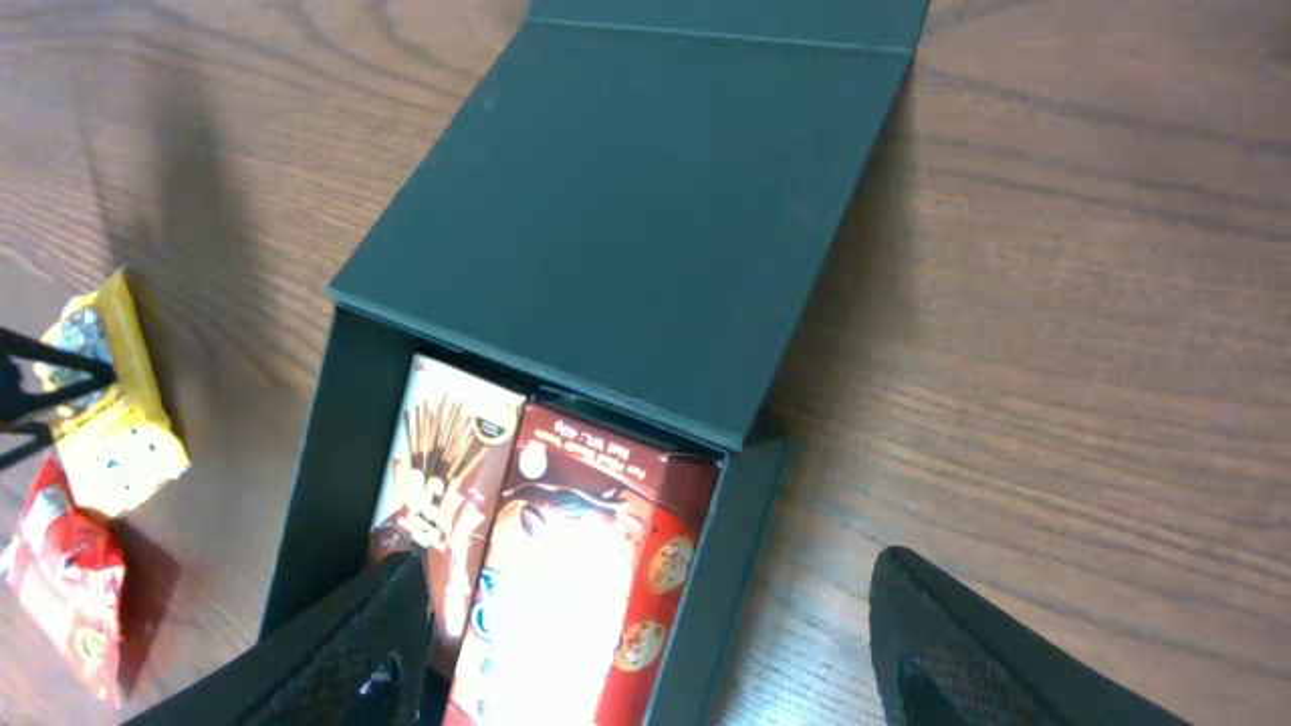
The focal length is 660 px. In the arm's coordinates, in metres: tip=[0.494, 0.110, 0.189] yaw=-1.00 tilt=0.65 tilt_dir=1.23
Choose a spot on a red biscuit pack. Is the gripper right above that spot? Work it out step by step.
Red biscuit pack: at (602, 505)
Spot straight below the gripper: (839, 474)
Error right in the image ≈ -0.068 m
Error up in the image ≈ -0.006 m
Image right, in the arm's axes = (cos(yaw), sin(yaw)) = (cos(-1.00), sin(-1.00)) = (0.540, -0.841)
Image up, in the arm's axes = (-sin(yaw), cos(yaw)) = (0.841, 0.540)
Move = error right * image right + error up * image up = -0.068 * (0.540, -0.841) + (-0.006) * (0.841, 0.540) = (-0.042, 0.054) m
New position = tip + move = (0.494, 0.110) + (-0.042, 0.054) = (0.452, 0.164) m
Distance to move = sqrt((-0.042)^2 + 0.054^2) = 0.068 m
Lined up (within 0.02 m)? 0.068 >= 0.02, so no
